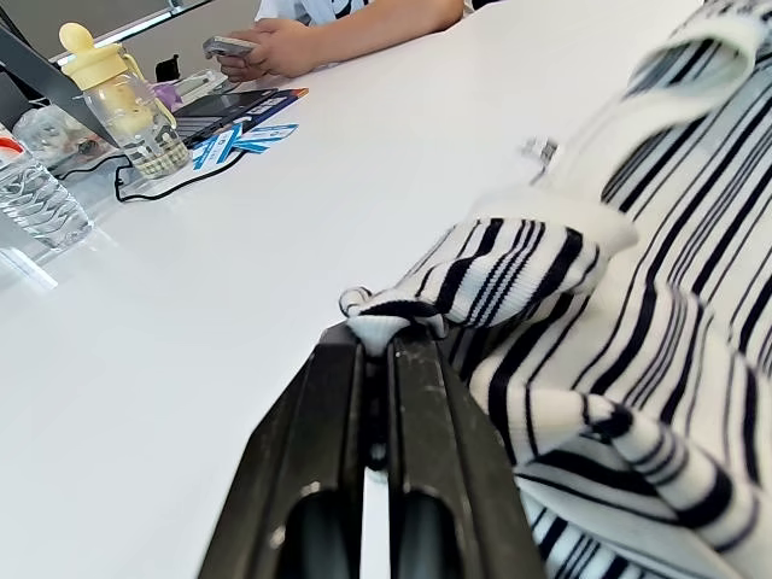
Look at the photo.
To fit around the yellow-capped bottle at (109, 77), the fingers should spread 8.0 cm.
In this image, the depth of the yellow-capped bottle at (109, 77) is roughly 46.3 cm.
